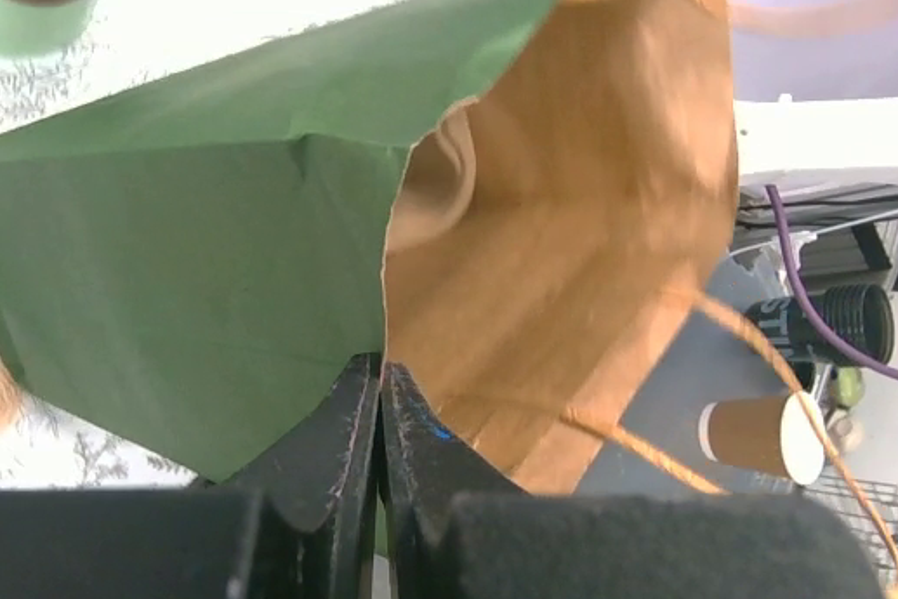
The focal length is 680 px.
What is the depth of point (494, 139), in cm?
33.2
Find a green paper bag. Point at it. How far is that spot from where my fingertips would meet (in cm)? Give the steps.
Where the fingertips would meet: pixel (379, 373), depth: about 14.9 cm
Green paper bag: pixel (162, 249), depth: about 18.8 cm
Forward = object depth - fingertip depth = 18.8 - 14.9 = 3.9 cm
Right of the fingertips: about -6.0 cm
Down from the fingertips: about -3.0 cm
Distance = sqrt(forward^2 + right^2 + down^2) = sqrt(3.9^2 + (-6.0)^2 + (-3.0)^2) = 7.8 cm
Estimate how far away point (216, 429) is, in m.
0.209
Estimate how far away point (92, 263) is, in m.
0.221
